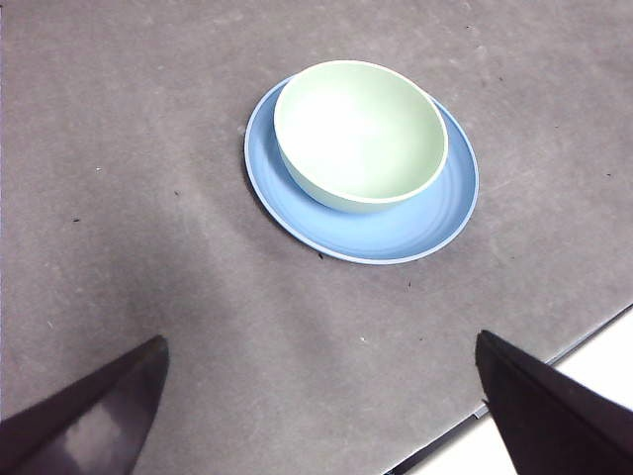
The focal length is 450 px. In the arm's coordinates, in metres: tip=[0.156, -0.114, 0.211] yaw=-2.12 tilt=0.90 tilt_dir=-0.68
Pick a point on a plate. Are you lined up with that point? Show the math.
Plate: at (415, 223)
Going straight down, the gripper lands at: (279, 437)
Error right in the picture: about 0.105 m
Error up in the picture: about 0.164 m
Picture right, in the arm's axes = (cos(yaw), sin(yaw)) = (cos(-2.12), sin(-2.12)) = (-0.522, -0.853)
Picture up, in the arm's axes = (-sin(yaw), cos(yaw)) = (0.853, -0.522)
Move = error right * picture right + error up * picture up = 0.105 * (-0.522, -0.853) + 0.164 * (0.853, -0.522) = (0.085, -0.175) m
New position = tip + move = (0.156, -0.114) + (0.085, -0.175) = (0.241, -0.289) m
Distance to move = sqrt(0.085^2 + (-0.175)^2) = 0.195 m
Lined up (within 0.02 m)? 0.195 >= 0.02, so no
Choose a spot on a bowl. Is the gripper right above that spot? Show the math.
Bowl: at (361, 135)
Going straight down, the gripper lands at: (279, 437)
Error right in the picture: about 0.061 m
Error up in the picture: about 0.249 m
Picture right, in the arm's axes = (cos(yaw), sin(yaw)) = (cos(-2.12), sin(-2.12)) = (-0.522, -0.853)
Picture up, in the arm's axes = (-sin(yaw), cos(yaw)) = (0.853, -0.522)
Move = error right * picture right + error up * picture up = 0.061 * (-0.522, -0.853) + 0.249 * (0.853, -0.522) = (0.181, -0.182) m
New position = tip + move = (0.156, -0.114) + (0.181, -0.182) = (0.337, -0.296) m
Distance to move = sqrt(0.181^2 + (-0.182)^2) = 0.257 m
Lined up (within 0.02 m)? 0.257 >= 0.02, so no
